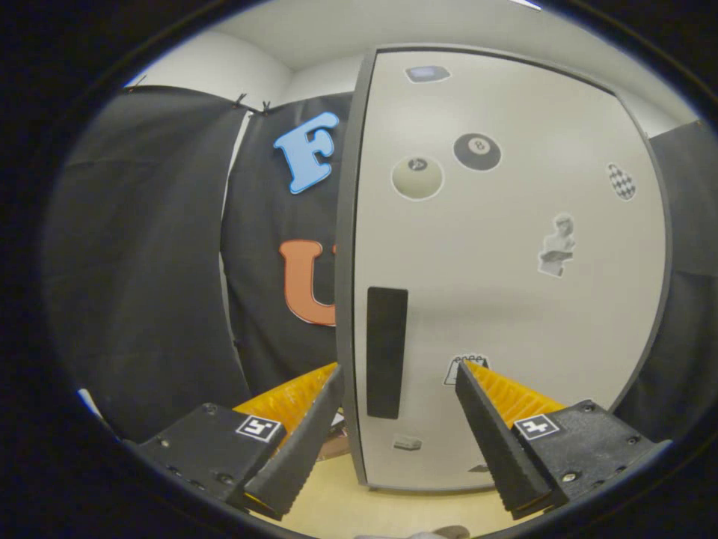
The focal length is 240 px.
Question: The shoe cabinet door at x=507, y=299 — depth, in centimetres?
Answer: 18.0 centimetres

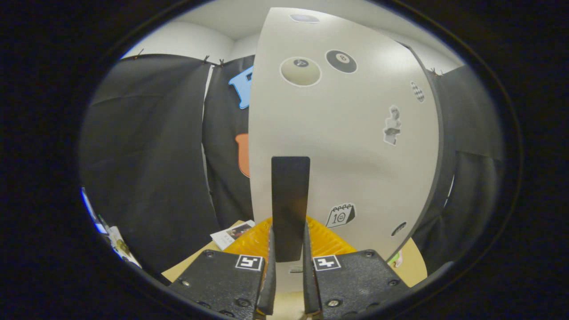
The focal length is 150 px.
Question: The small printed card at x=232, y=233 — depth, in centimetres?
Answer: 58.1 centimetres

